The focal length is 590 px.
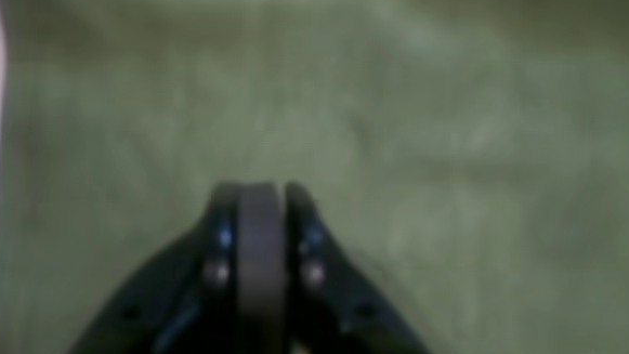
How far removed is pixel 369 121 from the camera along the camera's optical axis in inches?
6.04

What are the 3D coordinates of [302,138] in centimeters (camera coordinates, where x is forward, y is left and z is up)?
(15.4, 0.4, 1.0)

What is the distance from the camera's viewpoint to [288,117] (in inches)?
6.11

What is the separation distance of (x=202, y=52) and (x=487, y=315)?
3.89 inches

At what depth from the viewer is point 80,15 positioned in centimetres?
16.4

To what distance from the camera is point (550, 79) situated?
0.497ft

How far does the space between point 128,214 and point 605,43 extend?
12.5 cm

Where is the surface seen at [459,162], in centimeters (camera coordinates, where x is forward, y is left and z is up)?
(14.9, -3.5, 0.3)

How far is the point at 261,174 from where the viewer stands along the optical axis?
0.15 metres

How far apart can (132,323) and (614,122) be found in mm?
121

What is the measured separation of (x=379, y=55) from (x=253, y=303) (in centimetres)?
8.7

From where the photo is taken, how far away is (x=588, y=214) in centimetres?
14.3

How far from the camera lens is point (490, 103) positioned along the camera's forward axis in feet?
0.50

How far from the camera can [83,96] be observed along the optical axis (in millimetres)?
160

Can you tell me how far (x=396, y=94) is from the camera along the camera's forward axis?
0.15 metres

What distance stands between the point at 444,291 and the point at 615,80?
2.50 inches

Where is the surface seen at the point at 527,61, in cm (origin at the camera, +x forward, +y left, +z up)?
(15.3, -5.1, 2.7)

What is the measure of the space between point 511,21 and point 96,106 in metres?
0.11
